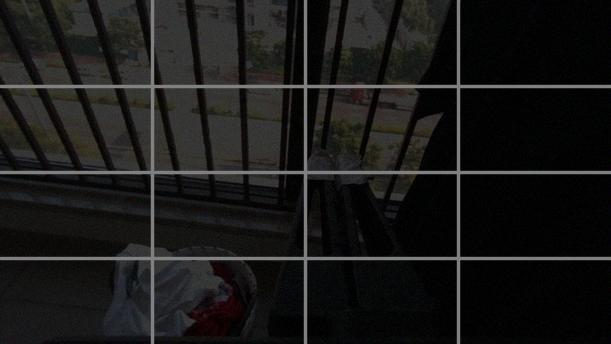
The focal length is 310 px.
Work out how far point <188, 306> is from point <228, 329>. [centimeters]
~11.3 centimeters
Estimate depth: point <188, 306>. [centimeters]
~75.7 centimeters
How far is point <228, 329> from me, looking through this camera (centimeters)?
~76.2 centimeters
